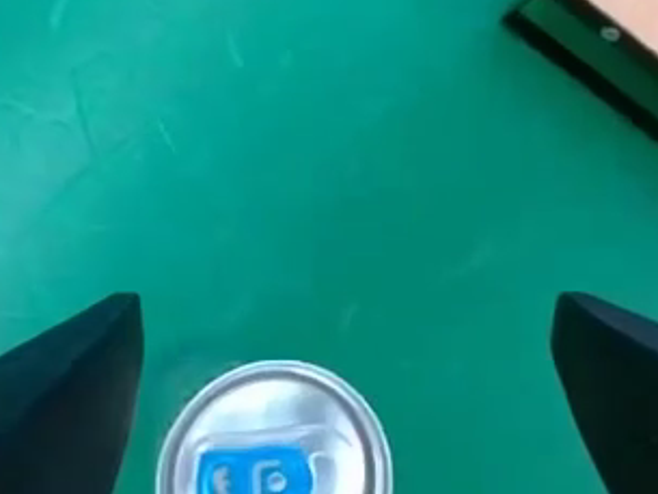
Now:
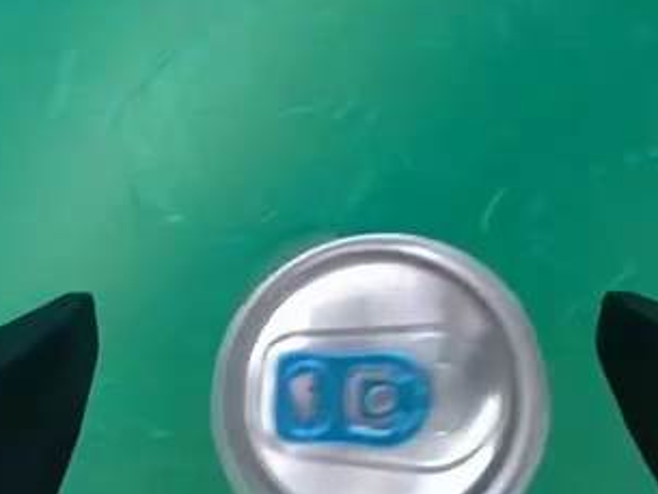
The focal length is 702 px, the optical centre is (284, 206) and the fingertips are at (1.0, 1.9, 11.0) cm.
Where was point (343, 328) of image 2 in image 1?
[248, 430]
